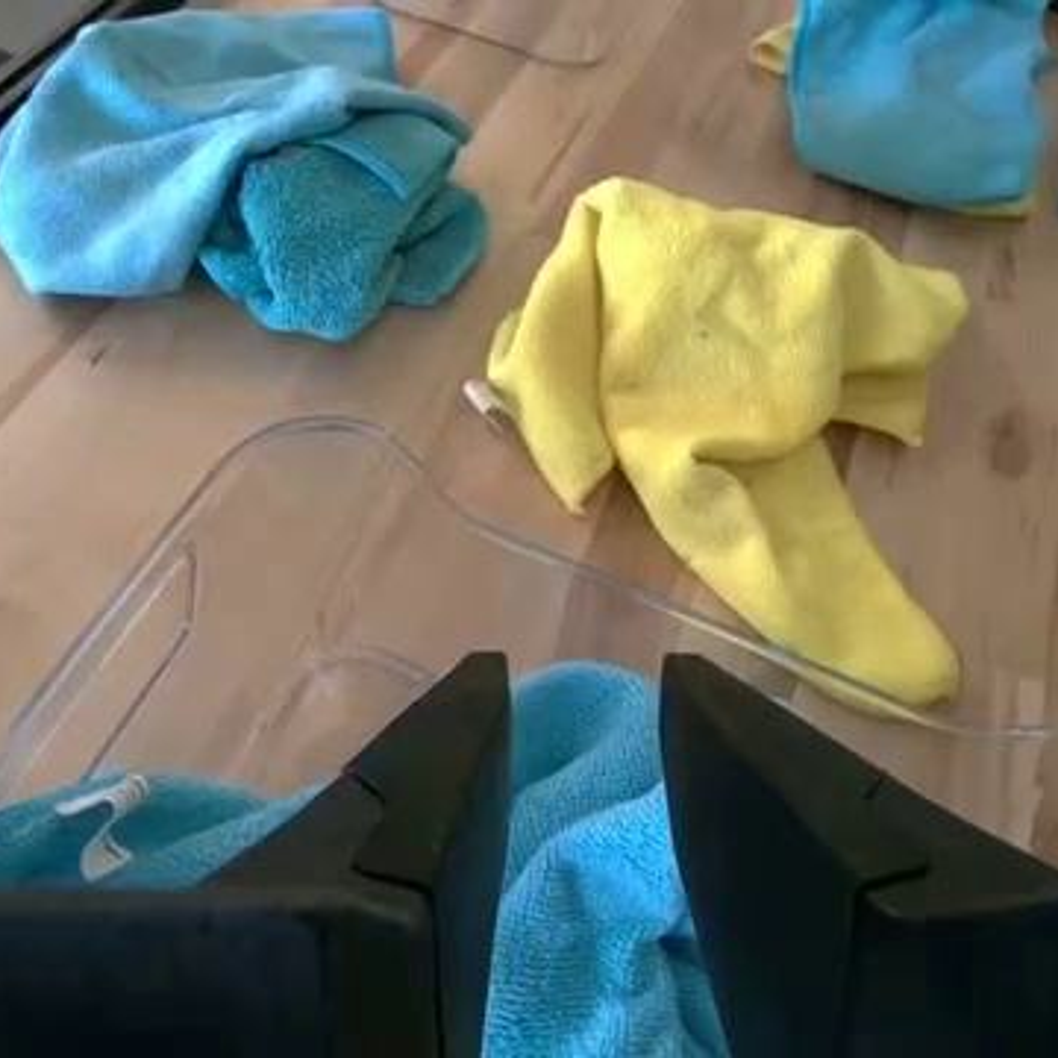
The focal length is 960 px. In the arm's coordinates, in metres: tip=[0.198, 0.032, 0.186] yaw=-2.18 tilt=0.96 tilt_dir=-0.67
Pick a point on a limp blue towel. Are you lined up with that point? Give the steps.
Limp blue towel: at (598, 971)
Going straight down, the gripper lands at: (481, 999)
Gap right in the image ≈ 0.026 m
Gap up in the image ≈ -0.002 m
Image right, in the arm's axes = (cos(yaw), sin(yaw)) = (cos(-2.18), sin(-2.18)) = (-0.572, -0.820)
Image up, in the arm's axes = (-sin(yaw), cos(yaw)) = (0.820, -0.572)
Move = gap right × image right + gap up × image up = 0.026 × (-0.572, -0.820) + (-0.002) × (0.820, -0.572) = (-0.017, -0.020) m
Goal = tip + move = (0.198, 0.032) + (-0.017, -0.020) = (0.181, 0.012) m
Length of the move = √((-0.017)² + (-0.020)²) = 0.026 m
Lined up (within 0.02 m)? 0.026 ≥ 0.02, so no
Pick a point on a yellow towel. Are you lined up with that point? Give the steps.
Yellow towel: at (721, 327)
Going straight down, the gripper lands at: (481, 999)
Gap right in the image ≈ 0.089 m
Gap up in the image ≈ 0.240 m
Image right, in the arm's axes = (cos(yaw), sin(yaw)) = (cos(-2.18), sin(-2.18)) = (-0.572, -0.820)
Image up, in the arm's axes = (-sin(yaw), cos(yaw)) = (0.820, -0.572)
Move = gap right × image right + gap up × image up = 0.089 × (-0.572, -0.820) + 0.240 × (0.820, -0.572) = (0.146, -0.210) m
Goal = tip + move = (0.198, 0.032) + (0.146, -0.210) = (0.344, -0.178) m
Length of the move = √(0.146² + (-0.210)²) = 0.256 m
Lined up (within 0.02 m)? 0.256 ≥ 0.02, so no
